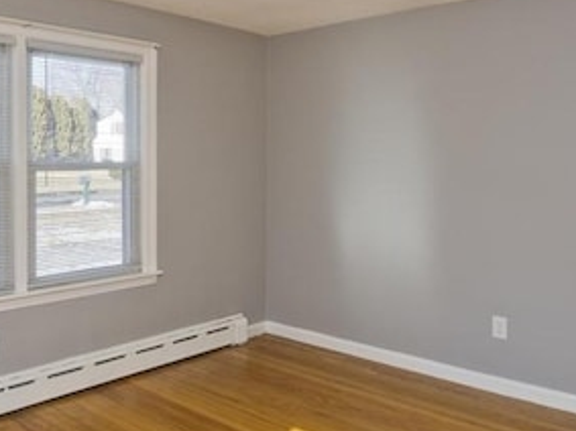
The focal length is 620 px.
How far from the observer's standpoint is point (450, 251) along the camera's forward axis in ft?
13.7

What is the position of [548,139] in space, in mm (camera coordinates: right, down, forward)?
(1464, -450, 3782)

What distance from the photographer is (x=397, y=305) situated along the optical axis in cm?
443

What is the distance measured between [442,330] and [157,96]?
241 centimetres

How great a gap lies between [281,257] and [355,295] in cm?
70

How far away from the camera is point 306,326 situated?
4.92 metres

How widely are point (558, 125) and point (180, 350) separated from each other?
2.76m

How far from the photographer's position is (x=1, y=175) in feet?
10.7

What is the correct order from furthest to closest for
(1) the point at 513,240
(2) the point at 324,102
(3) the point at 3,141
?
(2) the point at 324,102 → (1) the point at 513,240 → (3) the point at 3,141

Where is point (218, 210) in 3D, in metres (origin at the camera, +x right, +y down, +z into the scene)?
(-0.54, -0.05, 4.64)

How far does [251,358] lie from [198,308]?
20.3 inches

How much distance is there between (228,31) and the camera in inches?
181

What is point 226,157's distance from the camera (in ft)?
15.3

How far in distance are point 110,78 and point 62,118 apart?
47cm

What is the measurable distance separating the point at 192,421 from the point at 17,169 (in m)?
1.67

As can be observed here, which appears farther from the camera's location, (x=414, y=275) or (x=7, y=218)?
(x=414, y=275)

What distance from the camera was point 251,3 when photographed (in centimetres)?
392

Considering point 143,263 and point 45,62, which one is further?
point 143,263

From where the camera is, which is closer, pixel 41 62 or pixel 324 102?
pixel 41 62

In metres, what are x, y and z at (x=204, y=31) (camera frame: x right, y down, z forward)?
(-0.62, -1.34, 4.40)

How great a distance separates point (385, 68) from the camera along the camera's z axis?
171 inches

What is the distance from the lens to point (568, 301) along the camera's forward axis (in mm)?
3783

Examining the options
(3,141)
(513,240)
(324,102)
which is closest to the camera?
(3,141)
